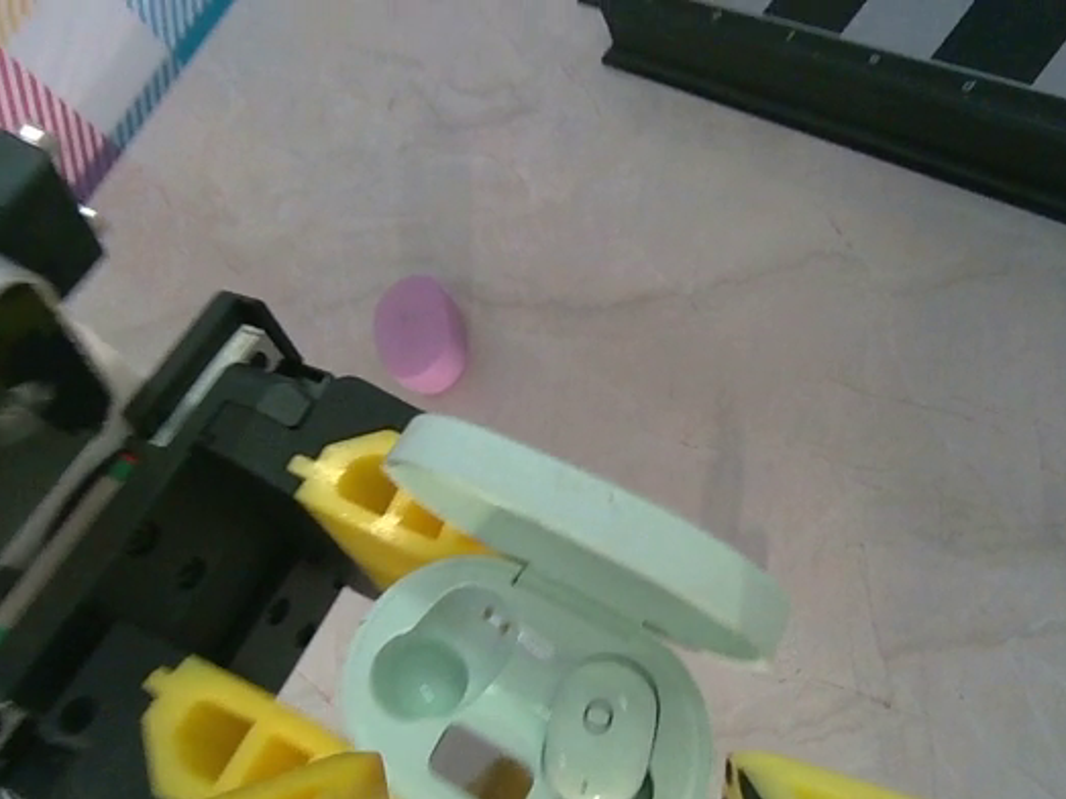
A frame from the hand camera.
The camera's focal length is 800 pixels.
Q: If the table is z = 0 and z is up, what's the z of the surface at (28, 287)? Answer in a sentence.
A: The surface at (28, 287) is 26.2 centimeters above the table.
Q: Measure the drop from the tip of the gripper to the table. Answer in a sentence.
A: The tool tip's height over the table is 21.8 centimeters.
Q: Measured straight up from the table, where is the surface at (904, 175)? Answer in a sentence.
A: The surface at (904, 175) is 0.0 centimeters above the table.
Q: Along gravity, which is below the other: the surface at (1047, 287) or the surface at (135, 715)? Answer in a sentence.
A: The one that's lower is the surface at (1047, 287).
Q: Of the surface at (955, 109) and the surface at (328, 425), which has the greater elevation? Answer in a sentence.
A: The one that's higher is the surface at (328, 425).
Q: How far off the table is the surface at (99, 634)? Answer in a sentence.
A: The surface at (99, 634) is 21.4 centimeters above the table.
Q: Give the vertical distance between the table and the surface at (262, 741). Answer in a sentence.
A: Measured up from the table, the surface at (262, 741) is at 20.8 centimeters.
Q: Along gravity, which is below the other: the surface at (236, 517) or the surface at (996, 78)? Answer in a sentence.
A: Of the surface at (236, 517) and the surface at (996, 78), the surface at (996, 78) is lower.
